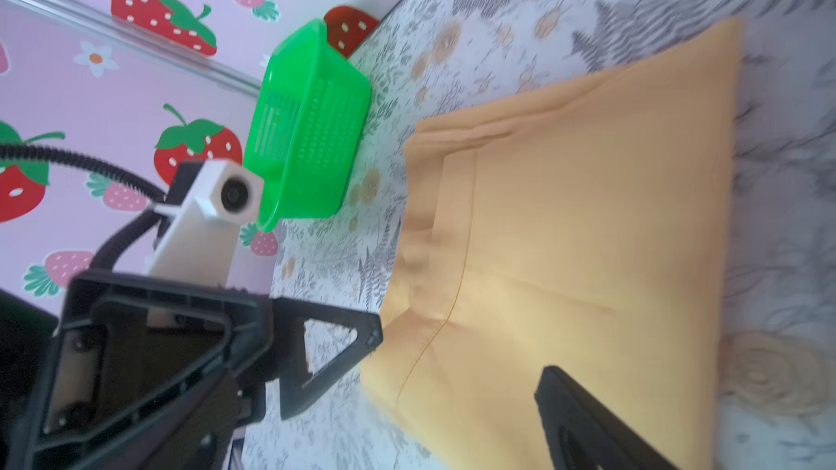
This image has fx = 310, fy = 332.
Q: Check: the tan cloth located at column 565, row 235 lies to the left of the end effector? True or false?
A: false
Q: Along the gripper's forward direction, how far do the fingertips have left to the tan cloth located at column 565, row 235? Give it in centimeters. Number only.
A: 8.2
